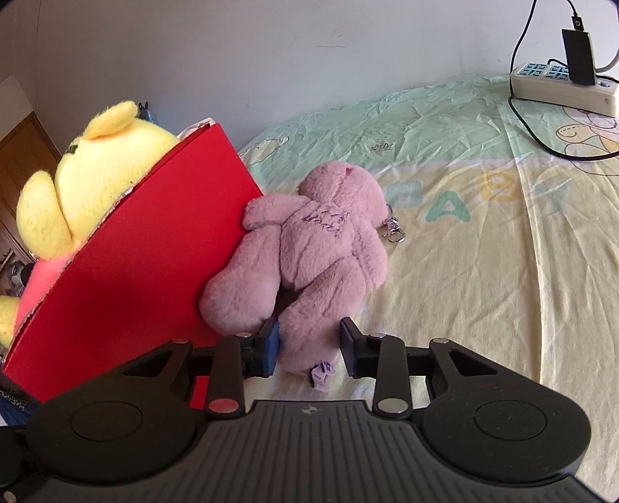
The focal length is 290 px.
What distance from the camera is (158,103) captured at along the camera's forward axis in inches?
30.01

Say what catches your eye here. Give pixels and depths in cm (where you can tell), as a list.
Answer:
- yellow plush bear (89, 186): 11.0 cm
- small metal clasp (393, 230): 20.6 cm
- power strip (561, 85)
- pink teddy bear (310, 248): 16.3 cm
- bed (484, 271): 14.9 cm

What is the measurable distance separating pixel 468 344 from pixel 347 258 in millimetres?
84

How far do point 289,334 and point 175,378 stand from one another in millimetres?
82

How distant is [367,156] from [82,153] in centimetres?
28.6

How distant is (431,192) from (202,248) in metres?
0.181

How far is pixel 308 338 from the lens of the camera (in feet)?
0.464

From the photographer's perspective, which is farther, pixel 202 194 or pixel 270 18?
pixel 270 18

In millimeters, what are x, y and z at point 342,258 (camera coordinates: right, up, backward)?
(18, -4, -166)

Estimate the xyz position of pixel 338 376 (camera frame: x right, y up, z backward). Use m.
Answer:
(0.015, -0.067, -0.145)

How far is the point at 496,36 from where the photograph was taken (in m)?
0.292

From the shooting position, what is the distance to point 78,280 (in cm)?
10.2

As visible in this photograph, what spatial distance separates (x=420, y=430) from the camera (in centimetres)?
4.8

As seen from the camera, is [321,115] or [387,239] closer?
[387,239]

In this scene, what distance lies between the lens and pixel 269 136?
1.939ft

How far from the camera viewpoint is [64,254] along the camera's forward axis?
0.340 feet

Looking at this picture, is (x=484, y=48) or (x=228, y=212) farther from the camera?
(x=484, y=48)

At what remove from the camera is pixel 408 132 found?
321mm
